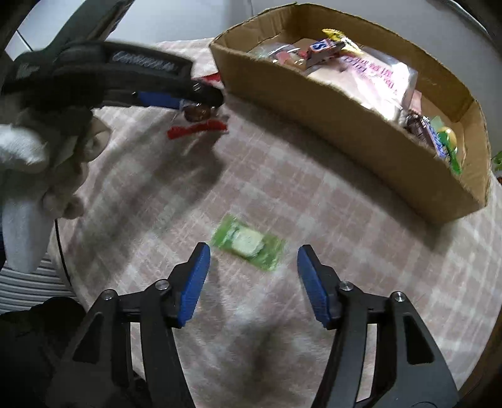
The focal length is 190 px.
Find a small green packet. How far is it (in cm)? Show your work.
Pixel: (262, 249)
Endpoints: (217, 228), (279, 257)
Span in the image = sqrt((279 - 217)**2 + (257 - 228)**2) = 68 px
Actual span ~ 5.0 cm
Depth = focal length * actual span / span in the image = 190 * 5.0 / 68 = 14.0 cm
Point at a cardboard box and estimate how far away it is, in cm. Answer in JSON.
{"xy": [377, 143], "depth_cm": 10.2}
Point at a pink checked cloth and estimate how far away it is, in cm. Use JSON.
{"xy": [253, 345], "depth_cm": 11.0}
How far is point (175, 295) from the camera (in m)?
0.071
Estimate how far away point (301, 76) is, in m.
0.098
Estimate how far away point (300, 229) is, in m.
0.133
